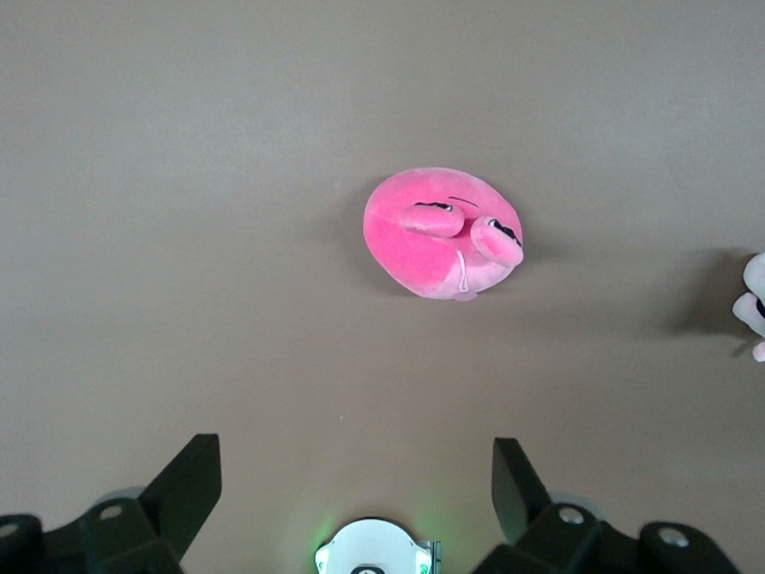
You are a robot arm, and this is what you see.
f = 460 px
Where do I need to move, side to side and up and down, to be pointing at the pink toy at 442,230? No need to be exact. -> right 6cm and up 10cm
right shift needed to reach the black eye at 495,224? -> yep
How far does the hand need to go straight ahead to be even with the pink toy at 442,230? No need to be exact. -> 28cm
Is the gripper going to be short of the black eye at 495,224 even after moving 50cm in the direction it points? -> nope
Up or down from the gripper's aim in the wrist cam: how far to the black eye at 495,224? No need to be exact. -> up 10cm
